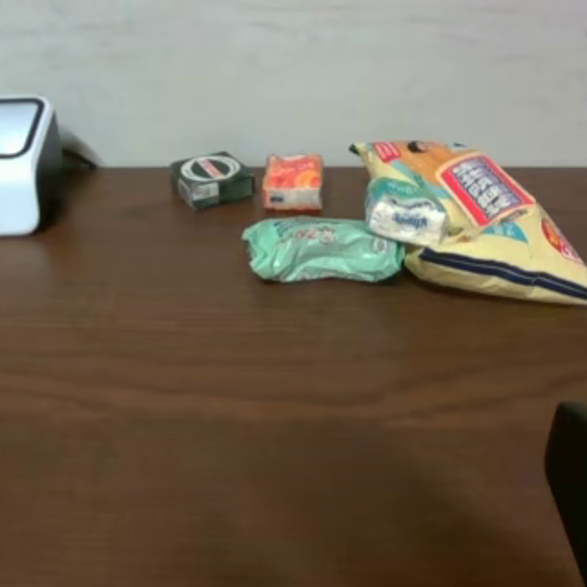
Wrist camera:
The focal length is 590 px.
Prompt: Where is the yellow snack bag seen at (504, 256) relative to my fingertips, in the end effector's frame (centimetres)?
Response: 17.2 centimetres right, 8.4 centimetres down, 27.0 centimetres forward

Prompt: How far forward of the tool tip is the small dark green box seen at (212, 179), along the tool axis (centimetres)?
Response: 42.9 centimetres

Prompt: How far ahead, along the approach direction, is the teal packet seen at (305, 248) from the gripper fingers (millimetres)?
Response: 307 millimetres

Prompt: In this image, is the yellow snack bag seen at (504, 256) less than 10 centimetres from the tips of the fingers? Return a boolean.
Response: false

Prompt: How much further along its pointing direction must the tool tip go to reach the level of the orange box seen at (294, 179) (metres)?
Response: 0.412 metres

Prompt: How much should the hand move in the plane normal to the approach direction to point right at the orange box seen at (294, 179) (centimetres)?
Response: 5.2 centimetres right, 7.8 centimetres down

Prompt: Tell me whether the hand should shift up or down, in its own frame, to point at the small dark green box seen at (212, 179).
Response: down

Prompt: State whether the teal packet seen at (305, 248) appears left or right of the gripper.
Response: right

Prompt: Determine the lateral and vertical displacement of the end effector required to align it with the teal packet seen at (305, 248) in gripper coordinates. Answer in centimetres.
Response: 5.0 centimetres right, 9.5 centimetres down

